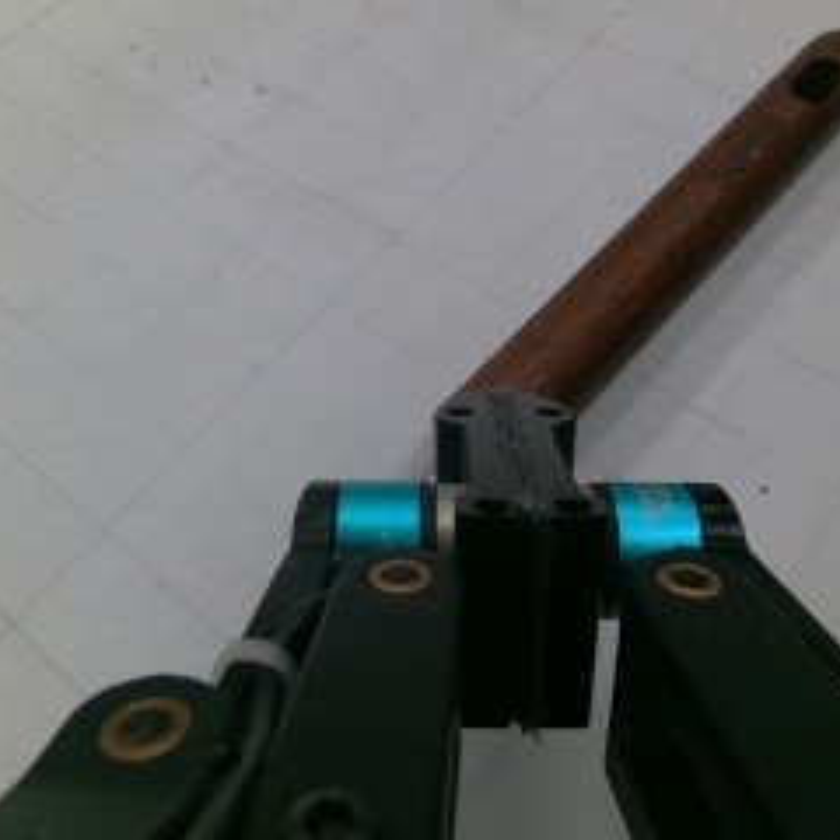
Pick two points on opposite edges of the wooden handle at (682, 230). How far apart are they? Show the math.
Physical size ≈ 1.7 cm
Edges: (651, 199), (715, 263)
Apparent size = sqrt((715 - 651)^2 + (263 - 199)^2) = 91 px
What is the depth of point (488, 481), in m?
0.08
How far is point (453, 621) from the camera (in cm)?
6.3
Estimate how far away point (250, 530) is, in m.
0.13
